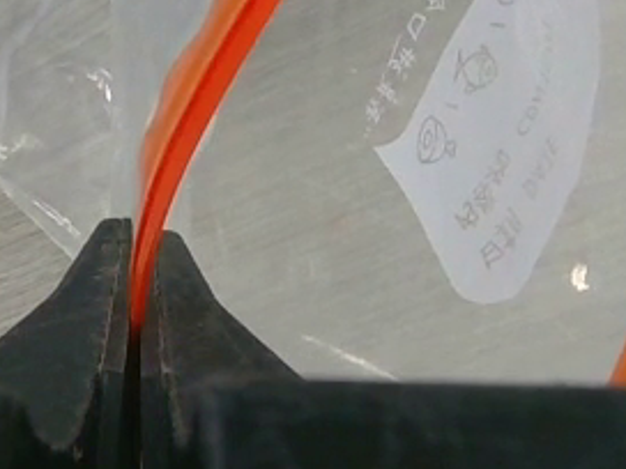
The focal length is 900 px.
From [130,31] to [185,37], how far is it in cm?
2.0

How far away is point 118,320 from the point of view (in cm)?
10.1

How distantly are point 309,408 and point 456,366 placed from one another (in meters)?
0.311

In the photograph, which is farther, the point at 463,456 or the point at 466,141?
the point at 466,141

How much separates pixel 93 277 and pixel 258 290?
22.5 centimetres

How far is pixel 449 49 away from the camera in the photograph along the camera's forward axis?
30.3cm

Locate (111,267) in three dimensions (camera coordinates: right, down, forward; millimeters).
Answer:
(-27, 5, 120)

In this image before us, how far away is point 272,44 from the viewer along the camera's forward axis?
1.014 feet

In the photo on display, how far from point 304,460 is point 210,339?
0.205 feet

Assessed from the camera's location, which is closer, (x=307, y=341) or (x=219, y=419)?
(x=219, y=419)

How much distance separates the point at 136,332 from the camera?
0.333 feet

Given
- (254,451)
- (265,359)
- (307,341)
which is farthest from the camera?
(307,341)

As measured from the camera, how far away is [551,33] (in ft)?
0.977

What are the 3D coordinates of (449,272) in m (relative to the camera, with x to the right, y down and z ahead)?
(0.046, 0.012, 0.329)

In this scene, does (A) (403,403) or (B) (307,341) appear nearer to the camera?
(A) (403,403)

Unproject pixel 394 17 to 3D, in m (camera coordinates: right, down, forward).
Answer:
(0.027, -0.072, 0.301)

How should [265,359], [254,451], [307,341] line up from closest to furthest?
[254,451] → [265,359] → [307,341]

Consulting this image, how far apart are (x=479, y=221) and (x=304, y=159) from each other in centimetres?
6.2

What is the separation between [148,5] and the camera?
30.7 cm

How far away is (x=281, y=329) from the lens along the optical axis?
0.343m

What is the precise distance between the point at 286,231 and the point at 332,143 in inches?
1.44

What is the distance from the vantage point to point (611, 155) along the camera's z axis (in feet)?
1.014

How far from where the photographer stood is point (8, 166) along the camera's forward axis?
1.098ft
